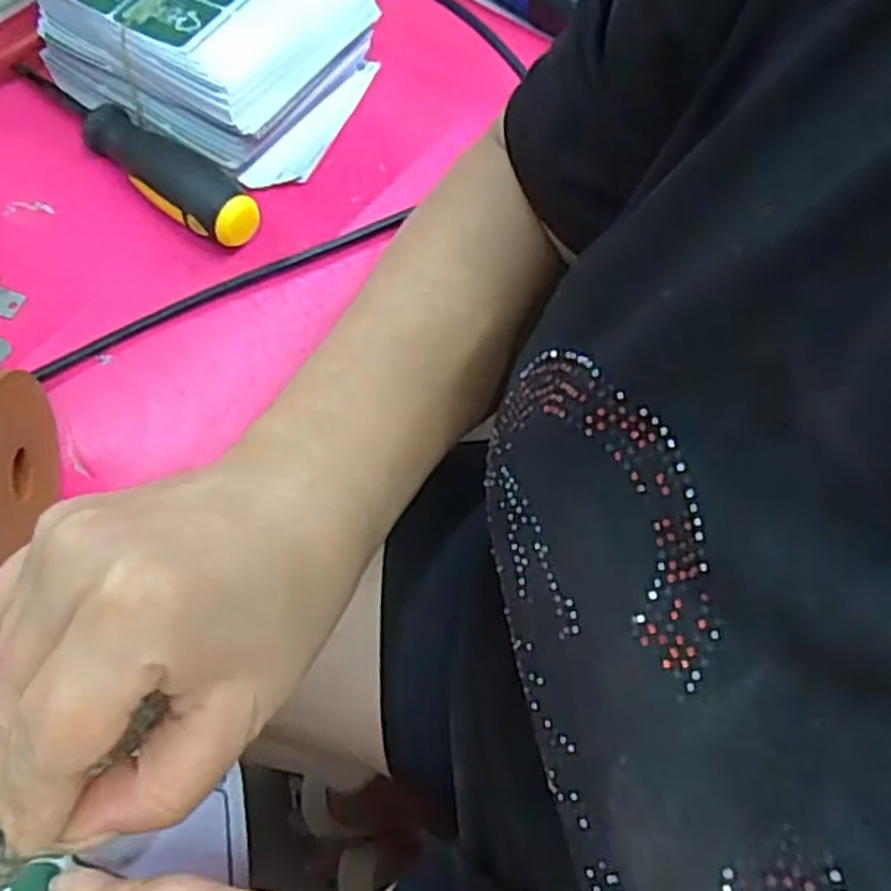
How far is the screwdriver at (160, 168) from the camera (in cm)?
42.3
